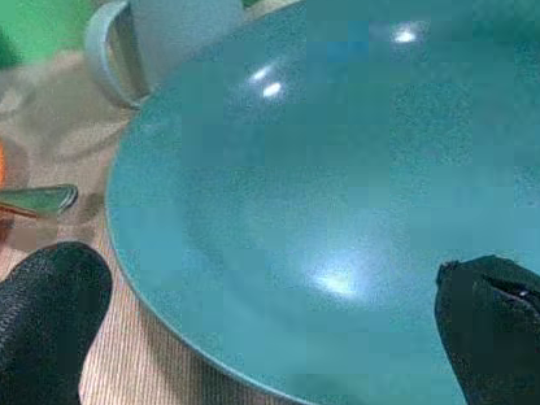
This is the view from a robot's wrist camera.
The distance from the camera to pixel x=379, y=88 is 9.7in.
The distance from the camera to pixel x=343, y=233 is 7.6in.
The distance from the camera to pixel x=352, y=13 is 10.3in.
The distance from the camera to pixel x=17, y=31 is 13.8in.
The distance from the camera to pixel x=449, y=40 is 9.9in.
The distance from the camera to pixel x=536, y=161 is 7.8in.
